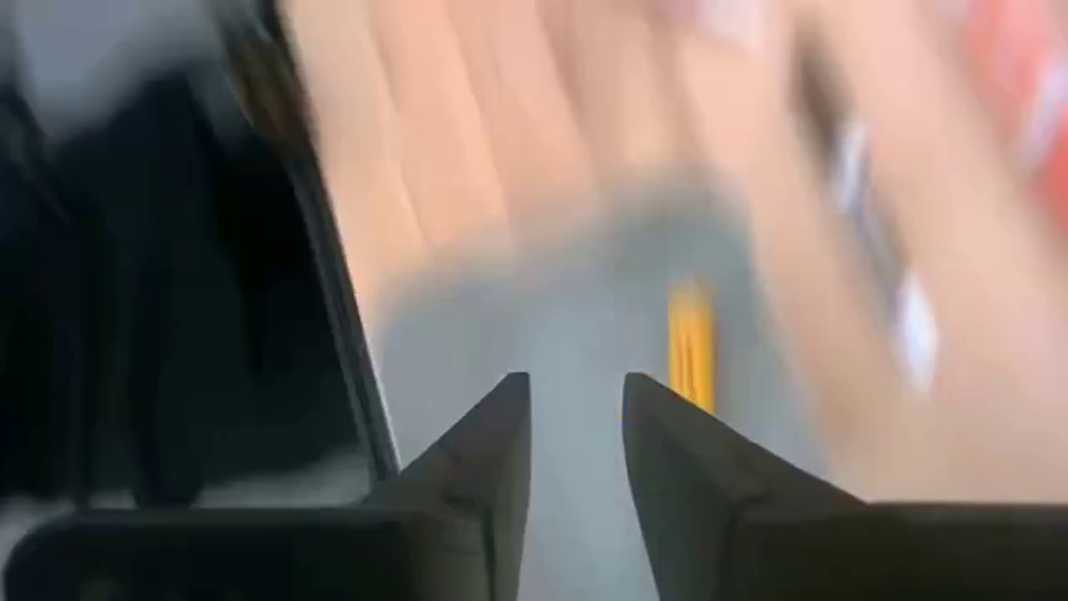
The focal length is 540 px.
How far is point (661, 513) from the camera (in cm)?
8.4
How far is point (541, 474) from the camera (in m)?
0.27
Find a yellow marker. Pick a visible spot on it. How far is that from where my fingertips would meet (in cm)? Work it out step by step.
Where the fingertips would meet: at (582, 395), depth ≈ 10.9 cm
Yellow marker: at (691, 319), depth ≈ 24.6 cm
Forward = object depth - fingertip depth = 24.6 - 10.9 = 13.7 cm
Right of the fingertips ≈ 6.3 cm
Down from the fingertips ≈ -1.1 cm
Straight-line distance = sqrt(forward^2 + right^2 + down^2) = sqrt(13.7^2 + 6.3^2 + (-1.1)^2) = 15.1 cm
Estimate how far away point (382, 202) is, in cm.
32.1
